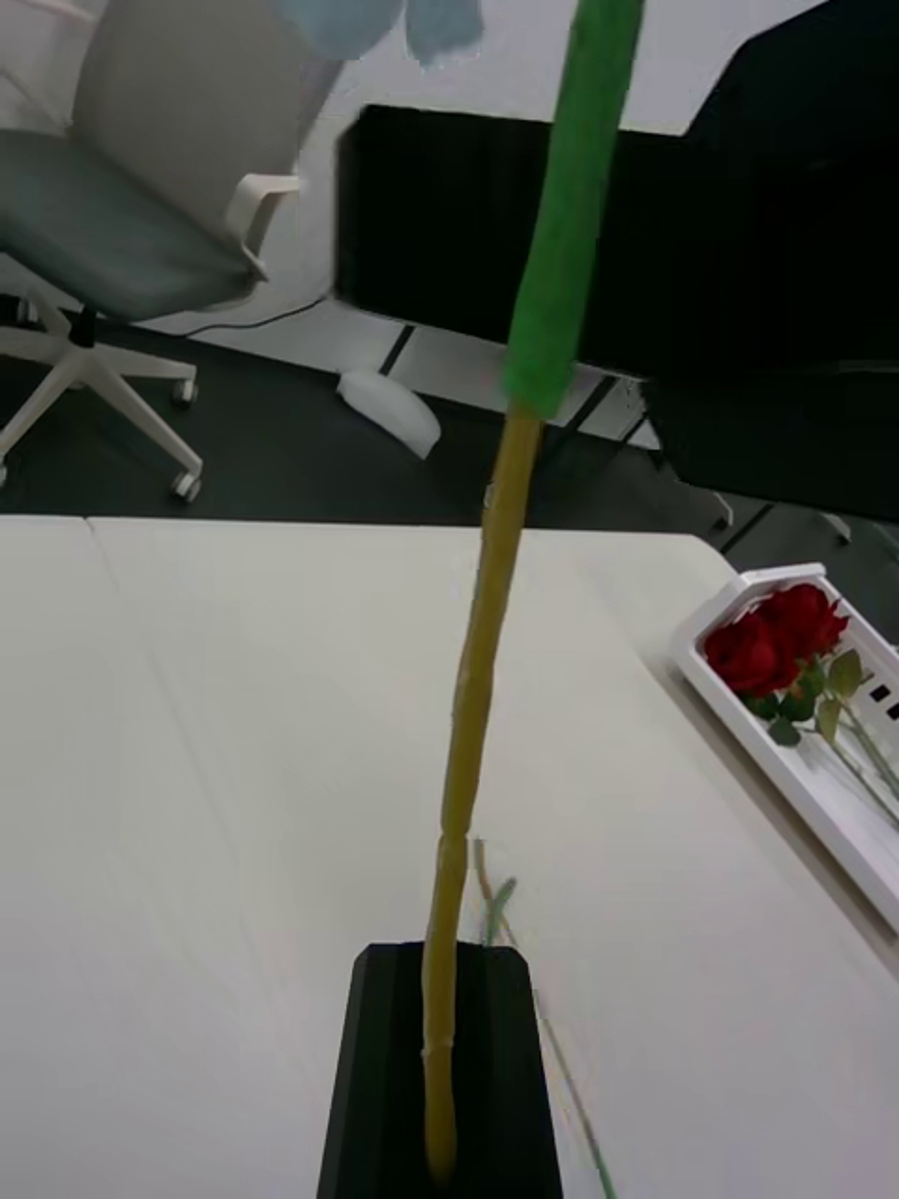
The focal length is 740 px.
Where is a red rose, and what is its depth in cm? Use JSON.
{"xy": [748, 656], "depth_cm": 70.5}
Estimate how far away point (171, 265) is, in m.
1.336
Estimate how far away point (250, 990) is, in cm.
32.3
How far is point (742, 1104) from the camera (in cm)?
42.3
